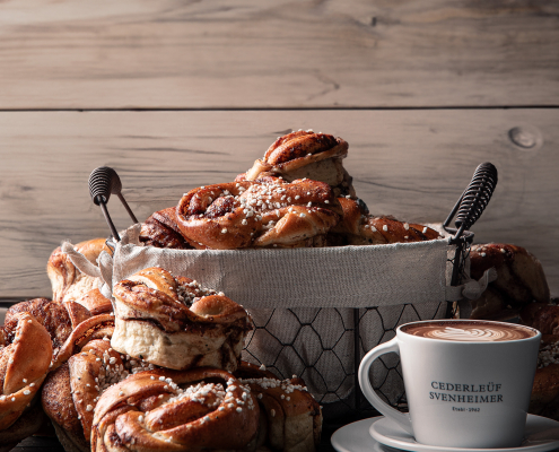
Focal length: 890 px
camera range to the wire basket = 63.9 centimeters.
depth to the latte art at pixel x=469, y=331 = 55.4 centimeters.
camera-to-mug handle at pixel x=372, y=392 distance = 56.5 centimeters.
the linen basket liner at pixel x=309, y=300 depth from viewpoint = 62.8 centimeters.
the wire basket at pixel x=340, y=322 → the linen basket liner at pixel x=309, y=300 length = 3.0 centimeters.
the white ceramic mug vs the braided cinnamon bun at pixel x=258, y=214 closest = The white ceramic mug.
